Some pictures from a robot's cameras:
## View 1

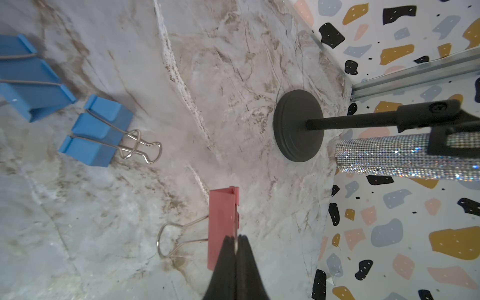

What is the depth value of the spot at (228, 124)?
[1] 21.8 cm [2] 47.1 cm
[1]
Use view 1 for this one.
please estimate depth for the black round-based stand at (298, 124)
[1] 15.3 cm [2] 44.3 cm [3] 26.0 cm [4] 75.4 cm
[3]
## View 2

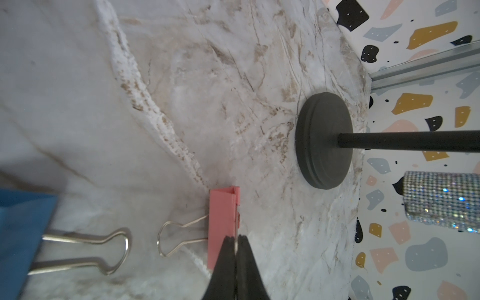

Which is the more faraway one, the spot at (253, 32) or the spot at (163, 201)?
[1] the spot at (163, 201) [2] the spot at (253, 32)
[2]
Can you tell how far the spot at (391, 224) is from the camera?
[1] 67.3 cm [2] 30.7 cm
[2]
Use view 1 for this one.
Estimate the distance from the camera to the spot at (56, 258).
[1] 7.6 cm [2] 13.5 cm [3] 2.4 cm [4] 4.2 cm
[2]
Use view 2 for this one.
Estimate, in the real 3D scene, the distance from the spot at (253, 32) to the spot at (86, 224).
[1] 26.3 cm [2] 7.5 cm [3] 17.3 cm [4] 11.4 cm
[3]
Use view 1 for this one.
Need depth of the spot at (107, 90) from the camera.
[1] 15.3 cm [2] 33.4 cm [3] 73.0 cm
[1]
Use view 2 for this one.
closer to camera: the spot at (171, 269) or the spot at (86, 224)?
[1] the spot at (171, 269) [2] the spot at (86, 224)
[2]
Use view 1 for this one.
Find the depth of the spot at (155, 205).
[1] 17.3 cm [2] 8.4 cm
[1]
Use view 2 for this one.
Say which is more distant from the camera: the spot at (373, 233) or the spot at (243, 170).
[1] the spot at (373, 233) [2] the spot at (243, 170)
[1]
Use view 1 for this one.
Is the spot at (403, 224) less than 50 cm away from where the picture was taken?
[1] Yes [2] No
[1]
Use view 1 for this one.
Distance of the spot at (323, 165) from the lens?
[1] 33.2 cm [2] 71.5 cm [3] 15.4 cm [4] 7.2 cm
[1]
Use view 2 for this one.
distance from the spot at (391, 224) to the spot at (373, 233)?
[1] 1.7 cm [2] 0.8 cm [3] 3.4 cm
[3]
